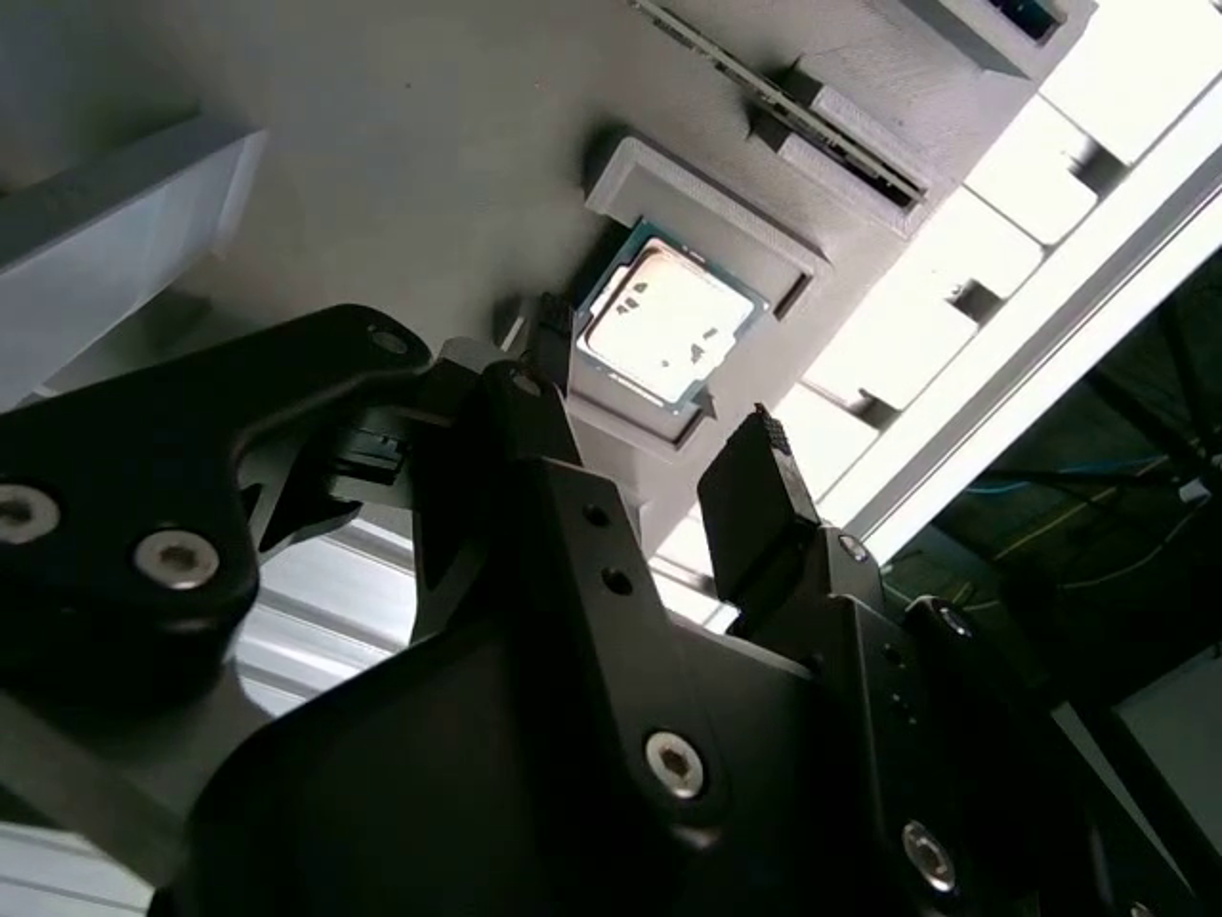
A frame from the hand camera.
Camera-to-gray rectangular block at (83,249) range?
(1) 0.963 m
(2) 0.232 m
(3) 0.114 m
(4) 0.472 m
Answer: 3
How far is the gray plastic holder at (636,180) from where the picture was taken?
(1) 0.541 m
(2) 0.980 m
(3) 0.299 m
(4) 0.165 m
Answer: 4
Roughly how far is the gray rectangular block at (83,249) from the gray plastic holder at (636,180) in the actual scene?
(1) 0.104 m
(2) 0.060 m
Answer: 1
